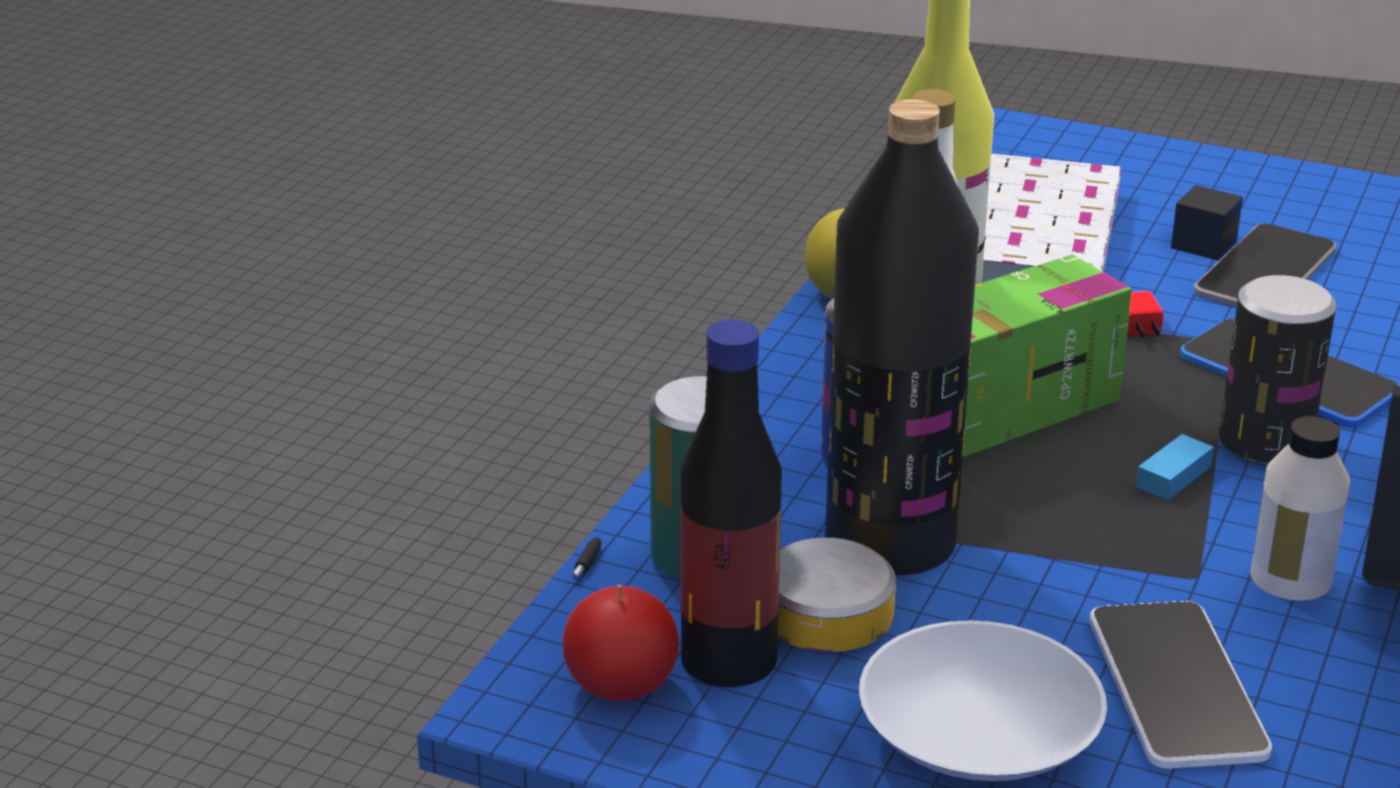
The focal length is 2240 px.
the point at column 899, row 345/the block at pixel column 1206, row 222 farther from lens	block at pixel column 1206, row 222
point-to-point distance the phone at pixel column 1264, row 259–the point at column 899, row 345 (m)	0.58
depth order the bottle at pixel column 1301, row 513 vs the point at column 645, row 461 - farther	point at column 645, row 461
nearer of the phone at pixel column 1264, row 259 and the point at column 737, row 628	point at column 737, row 628
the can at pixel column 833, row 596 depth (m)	1.39
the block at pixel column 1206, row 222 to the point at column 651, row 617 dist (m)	0.74
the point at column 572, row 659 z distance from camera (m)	1.33
